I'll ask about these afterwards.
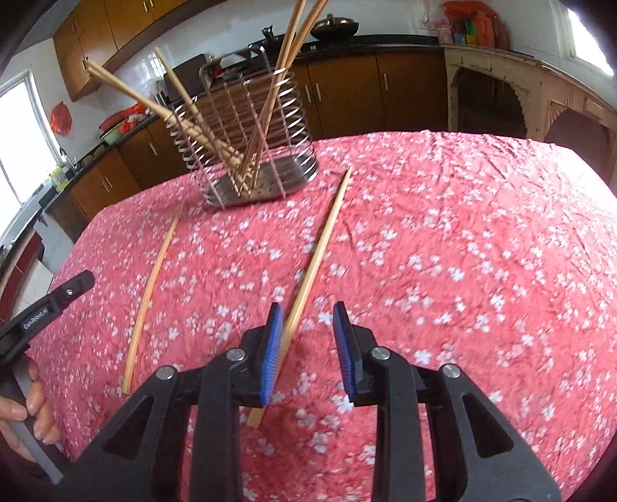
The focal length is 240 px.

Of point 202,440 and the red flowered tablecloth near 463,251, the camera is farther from the red flowered tablecloth near 463,251.
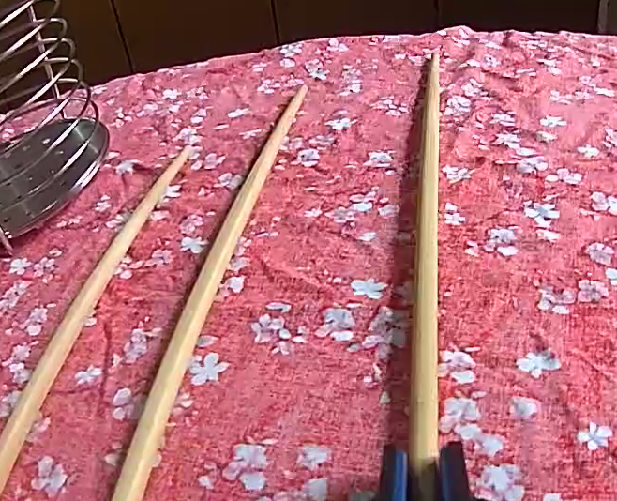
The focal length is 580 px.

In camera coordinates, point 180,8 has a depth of 1265 mm.
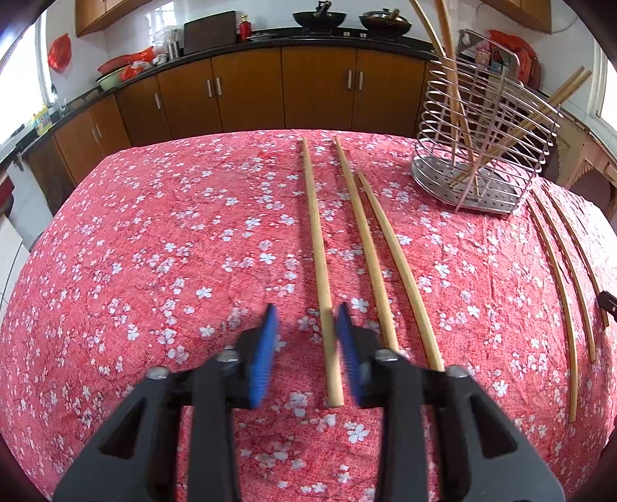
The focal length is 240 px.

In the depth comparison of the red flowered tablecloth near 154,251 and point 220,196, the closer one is the red flowered tablecloth near 154,251.
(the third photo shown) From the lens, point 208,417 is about 48 mm away.
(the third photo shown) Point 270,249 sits 159 mm from the camera.
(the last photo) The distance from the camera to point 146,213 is 187 mm.
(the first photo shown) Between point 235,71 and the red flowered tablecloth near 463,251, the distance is 1818 mm.
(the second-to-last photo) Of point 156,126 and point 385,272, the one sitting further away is point 156,126.
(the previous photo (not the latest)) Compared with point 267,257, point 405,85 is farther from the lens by 75 mm.
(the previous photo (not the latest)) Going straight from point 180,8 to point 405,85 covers 1176 mm.
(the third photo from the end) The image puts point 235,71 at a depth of 1269 mm.
